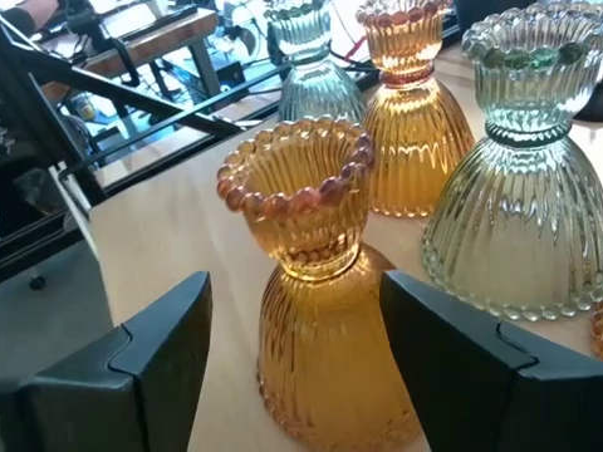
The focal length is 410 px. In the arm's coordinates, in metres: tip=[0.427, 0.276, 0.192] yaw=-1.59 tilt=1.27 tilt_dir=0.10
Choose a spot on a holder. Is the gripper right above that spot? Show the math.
Holder: pixel (294, 319)
Going straight down, the gripper lands at: (306, 293)
Offset right in the image ≈ -0.007 m
Offset up in the image ≈ 0.001 m
Image right, in the arm's axes = (cos(yaw), sin(yaw)) = (cos(-1.59), sin(-1.59)) = (-0.019, -1.000)
Image up, in the arm's axes = (-sin(yaw), cos(yaw)) = (1.000, -0.019)
Move = offset right × image right + offset up × image up = -0.007 × (-0.019, -1.000) + 0.001 × (1.000, -0.019) = (0.001, 0.007) m
Goal = tip + move = (0.427, 0.276) + (0.001, 0.007) = (0.428, 0.283) m
Distance to move = √(0.001² + 0.007²) = 0.007 m
Lined up (within 0.02 m)? 0.007 < 0.02, so yes
